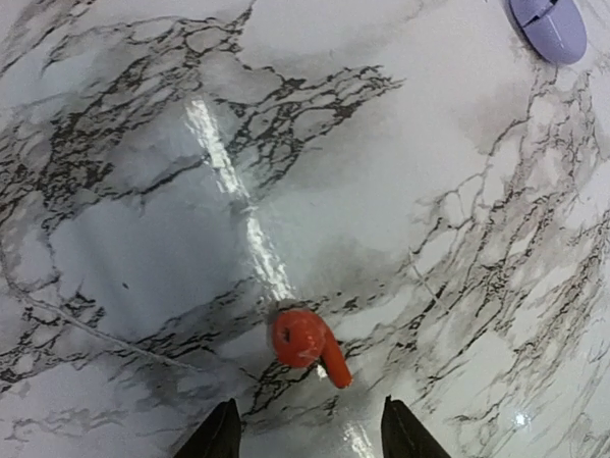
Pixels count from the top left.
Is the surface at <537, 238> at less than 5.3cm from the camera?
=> no
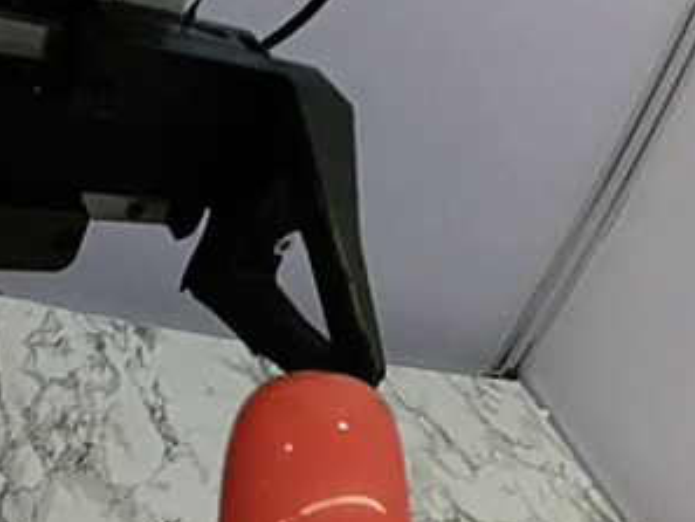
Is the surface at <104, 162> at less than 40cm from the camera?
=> yes
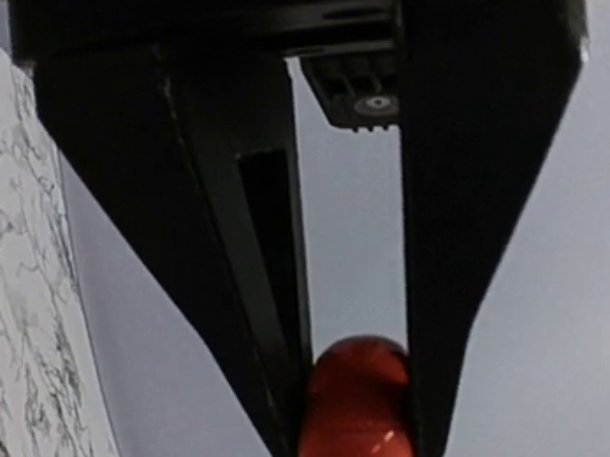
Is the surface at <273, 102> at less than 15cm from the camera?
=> yes
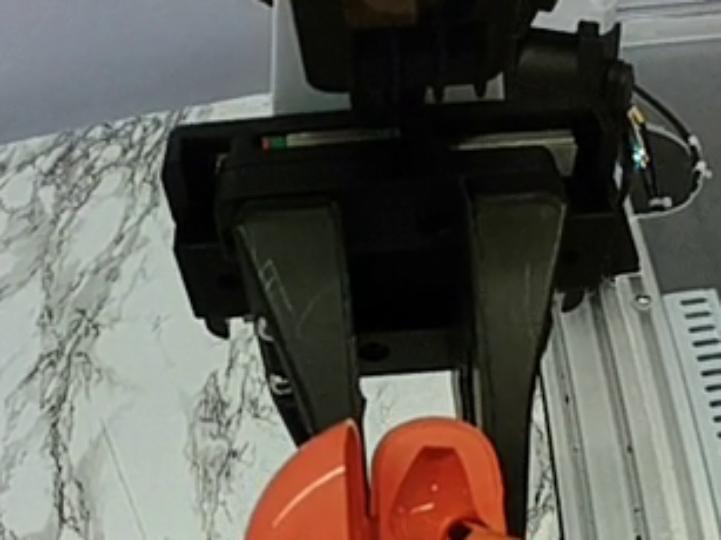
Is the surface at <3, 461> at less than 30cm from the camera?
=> no
